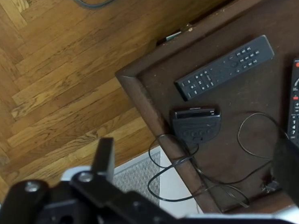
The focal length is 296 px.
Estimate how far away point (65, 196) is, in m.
0.111
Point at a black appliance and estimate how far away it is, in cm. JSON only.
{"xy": [197, 125], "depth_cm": 56.4}
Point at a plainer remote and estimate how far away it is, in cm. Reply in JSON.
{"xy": [223, 68], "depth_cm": 53.9}
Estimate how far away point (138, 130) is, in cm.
136.2
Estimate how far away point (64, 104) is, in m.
1.342
